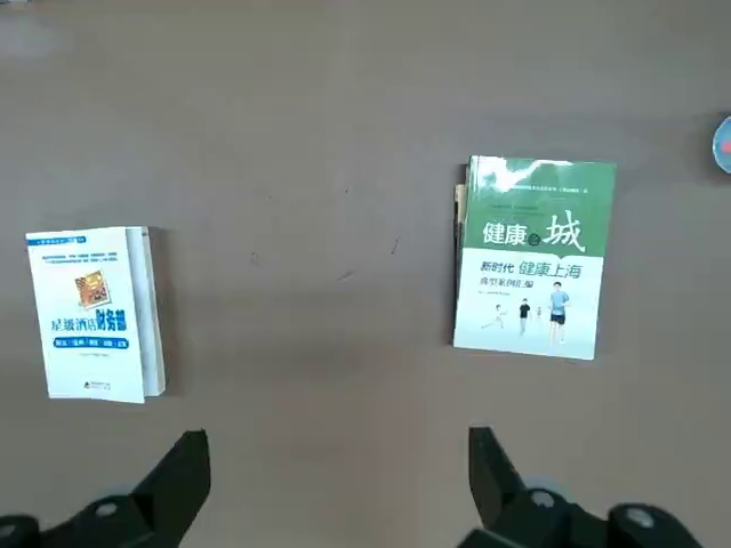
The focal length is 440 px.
what is distance of the spot at pixel (x=185, y=162) to the camera -> approximately 60.4 centimeters
Can you tell how far the spot at pixel (x=218, y=201) is from the camera? -> approximately 60.6 centimeters
How far from the camera would you say the spot at pixel (x=379, y=437) is? -> approximately 62.1 centimeters
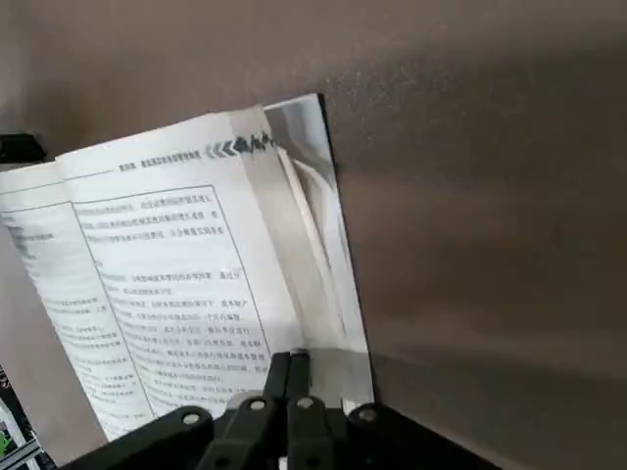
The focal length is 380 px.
what is distance of the spot at pixel (x=498, y=284) to the camera -> approximately 10.2 centimeters
Can you tell how far the spot at pixel (x=250, y=31) is from the camera? -> approximately 12.4 centimeters
How far from the camera would you say the spot at pixel (x=20, y=103) is? -> approximately 28.0 centimeters
